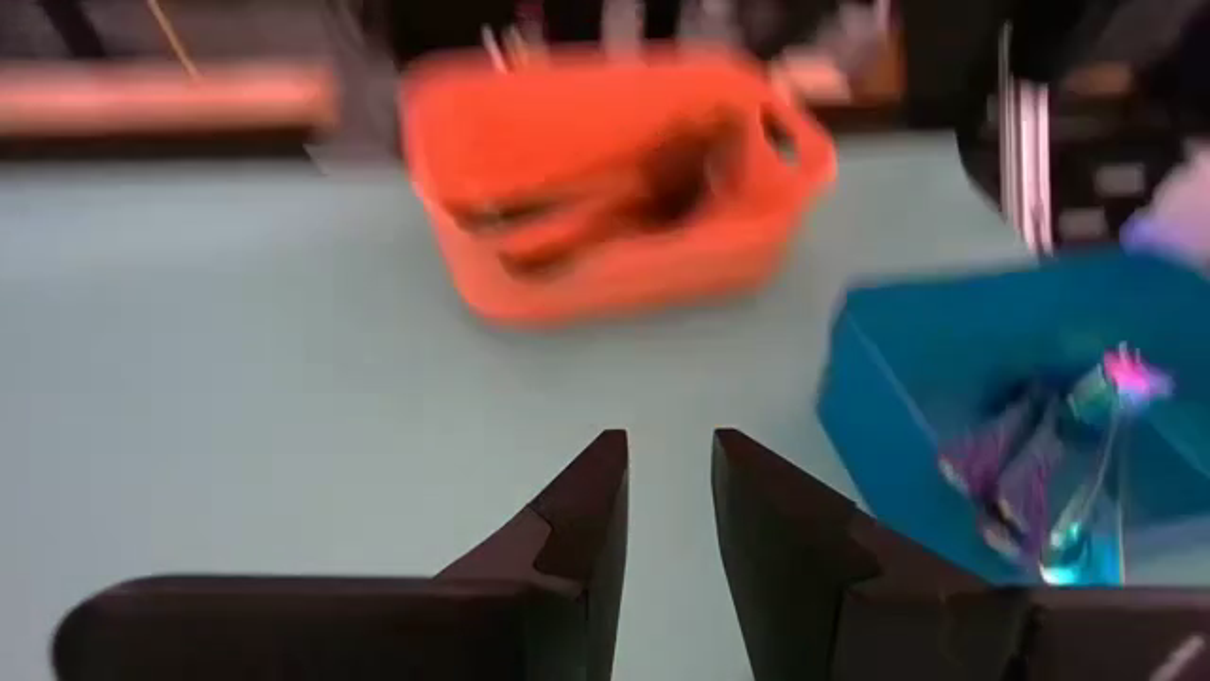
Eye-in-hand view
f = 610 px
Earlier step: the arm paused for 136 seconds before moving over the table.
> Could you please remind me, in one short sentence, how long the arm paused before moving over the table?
The arm paused for 136 seconds.
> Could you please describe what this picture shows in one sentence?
A blurry view from a gripper shows its two dark jaws over a pale surface, with an orange basket and a blue box that both have items in them.
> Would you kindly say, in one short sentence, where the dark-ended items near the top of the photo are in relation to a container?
They are inside the orange basket.
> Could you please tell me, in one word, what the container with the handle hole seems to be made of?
Plastic
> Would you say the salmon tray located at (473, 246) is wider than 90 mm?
yes
